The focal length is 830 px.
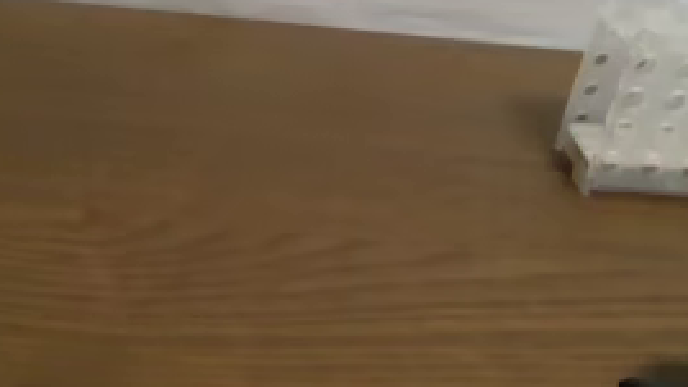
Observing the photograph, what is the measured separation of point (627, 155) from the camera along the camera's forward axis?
492 millimetres

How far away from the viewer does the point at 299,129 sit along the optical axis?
1.649ft

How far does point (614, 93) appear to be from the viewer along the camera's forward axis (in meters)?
0.472

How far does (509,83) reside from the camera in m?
0.600

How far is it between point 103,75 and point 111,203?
5.54 inches

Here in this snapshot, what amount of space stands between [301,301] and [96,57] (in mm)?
259

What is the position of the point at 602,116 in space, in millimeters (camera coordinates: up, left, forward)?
(43, -137, 483)

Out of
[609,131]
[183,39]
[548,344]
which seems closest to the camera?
[548,344]

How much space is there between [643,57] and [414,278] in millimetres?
172

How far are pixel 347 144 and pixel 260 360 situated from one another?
0.183m

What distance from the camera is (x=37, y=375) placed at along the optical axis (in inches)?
12.40

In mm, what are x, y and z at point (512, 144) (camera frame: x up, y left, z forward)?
(31, -98, 527)

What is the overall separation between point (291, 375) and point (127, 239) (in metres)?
0.108

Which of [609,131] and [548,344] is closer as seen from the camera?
[548,344]

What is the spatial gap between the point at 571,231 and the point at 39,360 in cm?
27.6

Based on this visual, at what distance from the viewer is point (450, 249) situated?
1.408 ft

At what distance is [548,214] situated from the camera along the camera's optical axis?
18.51 inches

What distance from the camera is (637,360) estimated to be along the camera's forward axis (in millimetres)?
387

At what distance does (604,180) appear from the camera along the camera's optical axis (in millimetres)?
496

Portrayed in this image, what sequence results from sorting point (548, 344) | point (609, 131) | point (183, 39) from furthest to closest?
point (183, 39) > point (609, 131) > point (548, 344)

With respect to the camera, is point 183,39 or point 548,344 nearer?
point 548,344

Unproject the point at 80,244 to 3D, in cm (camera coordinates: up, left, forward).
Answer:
(-2.5, 12.5, 38.3)
